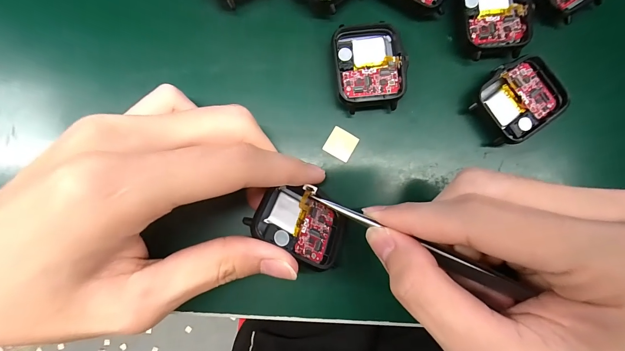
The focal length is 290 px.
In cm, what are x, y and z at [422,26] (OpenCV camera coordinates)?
(6.4, -8.7, 16.7)

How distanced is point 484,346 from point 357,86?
0.125 m

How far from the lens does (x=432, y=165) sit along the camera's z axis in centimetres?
16.0

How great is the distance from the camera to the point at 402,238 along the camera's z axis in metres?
0.125

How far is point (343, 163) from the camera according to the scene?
0.158m

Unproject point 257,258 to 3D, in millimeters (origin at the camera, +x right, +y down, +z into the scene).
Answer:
(-23, 34, 119)

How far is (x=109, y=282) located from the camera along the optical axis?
105 millimetres

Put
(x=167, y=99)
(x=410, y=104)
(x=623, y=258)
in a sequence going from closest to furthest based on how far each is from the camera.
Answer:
(x=623, y=258), (x=167, y=99), (x=410, y=104)

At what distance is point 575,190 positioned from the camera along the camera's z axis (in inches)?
4.16

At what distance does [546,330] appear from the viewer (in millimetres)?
97

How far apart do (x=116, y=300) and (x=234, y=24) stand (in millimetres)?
146

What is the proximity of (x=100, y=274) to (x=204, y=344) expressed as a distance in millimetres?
911

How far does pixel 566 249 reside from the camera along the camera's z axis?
89 millimetres

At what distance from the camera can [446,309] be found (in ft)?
0.343

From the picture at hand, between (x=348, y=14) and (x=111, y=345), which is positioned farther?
(x=111, y=345)

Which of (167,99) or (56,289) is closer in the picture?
(56,289)

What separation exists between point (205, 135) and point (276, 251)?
56 millimetres

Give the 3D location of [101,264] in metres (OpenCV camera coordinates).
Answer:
(-0.074, 0.031, 0.101)

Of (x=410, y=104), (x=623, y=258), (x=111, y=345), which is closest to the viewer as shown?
(x=623, y=258)

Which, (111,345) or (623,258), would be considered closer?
(623,258)

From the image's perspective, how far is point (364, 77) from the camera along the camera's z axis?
0.508 ft

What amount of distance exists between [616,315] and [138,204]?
148mm

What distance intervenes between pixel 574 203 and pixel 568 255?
26 mm
